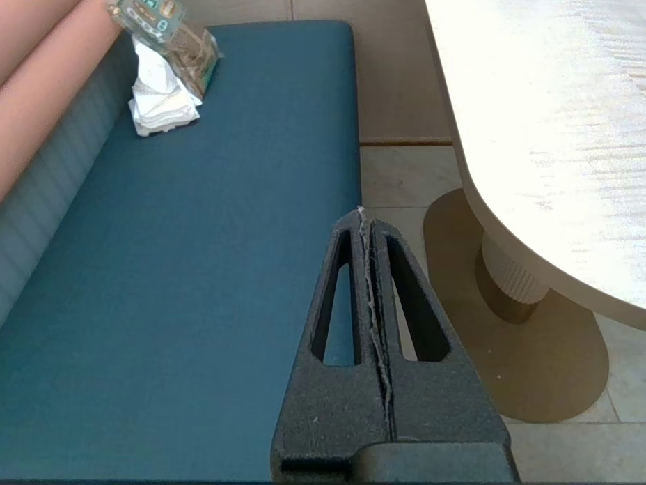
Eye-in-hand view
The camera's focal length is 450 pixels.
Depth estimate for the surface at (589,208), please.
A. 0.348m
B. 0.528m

A

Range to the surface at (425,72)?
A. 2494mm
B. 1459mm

B

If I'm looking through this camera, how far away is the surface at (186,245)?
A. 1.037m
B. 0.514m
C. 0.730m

C

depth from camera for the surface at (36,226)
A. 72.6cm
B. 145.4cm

A

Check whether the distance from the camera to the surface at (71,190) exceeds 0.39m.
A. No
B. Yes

B

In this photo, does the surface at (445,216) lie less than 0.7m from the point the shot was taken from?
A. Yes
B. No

B

